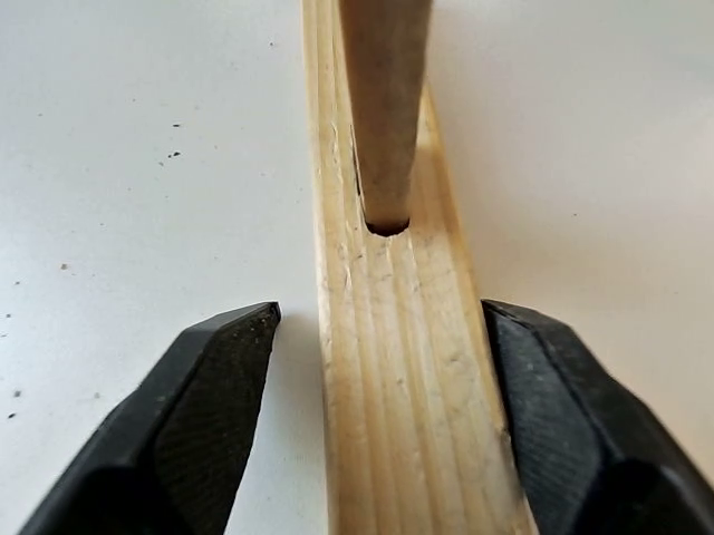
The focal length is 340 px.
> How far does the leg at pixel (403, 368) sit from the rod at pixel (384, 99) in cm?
About 5.4 cm.
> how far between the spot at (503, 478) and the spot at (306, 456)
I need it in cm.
About 5.0 cm.
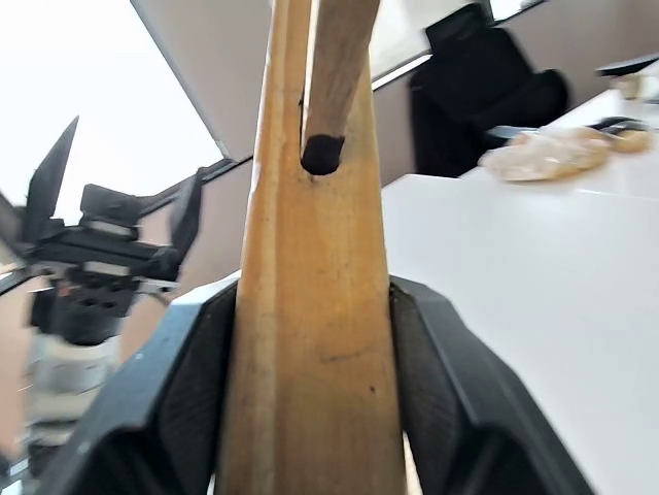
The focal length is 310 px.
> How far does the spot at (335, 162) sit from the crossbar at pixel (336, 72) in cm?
About 2.6 cm.
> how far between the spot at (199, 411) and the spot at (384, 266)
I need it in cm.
About 5.7 cm.
